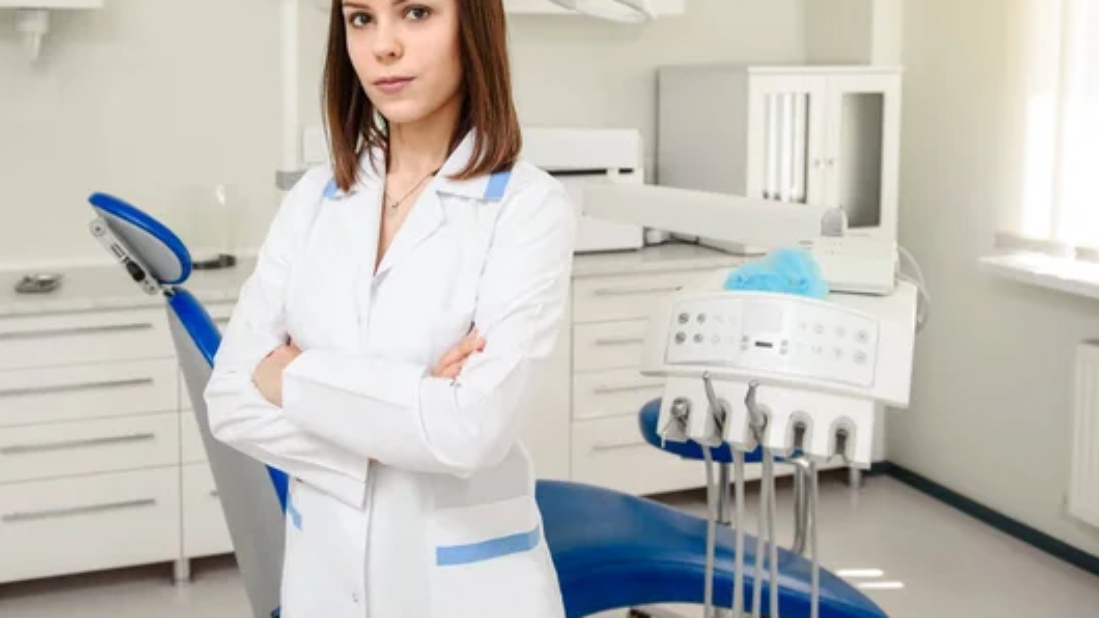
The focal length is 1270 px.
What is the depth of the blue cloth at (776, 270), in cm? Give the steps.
Edge pixels: (725, 278), (829, 288)
True span ~ 14.8 cm
Span in the image = sqrt((829 - 725)**2 + (288 - 278)**2) = 104 px
Distance from the camera = focal length * true span / span in the image = 1270 * 14.8 / 104 = 180.7 cm
